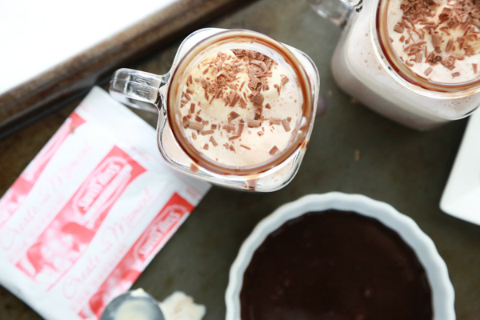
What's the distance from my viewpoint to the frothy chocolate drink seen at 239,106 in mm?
270mm
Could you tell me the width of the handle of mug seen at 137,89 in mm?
21mm
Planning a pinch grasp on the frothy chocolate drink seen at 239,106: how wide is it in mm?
62mm
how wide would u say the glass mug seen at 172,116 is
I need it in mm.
104mm
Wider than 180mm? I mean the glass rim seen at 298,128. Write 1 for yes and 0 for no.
0
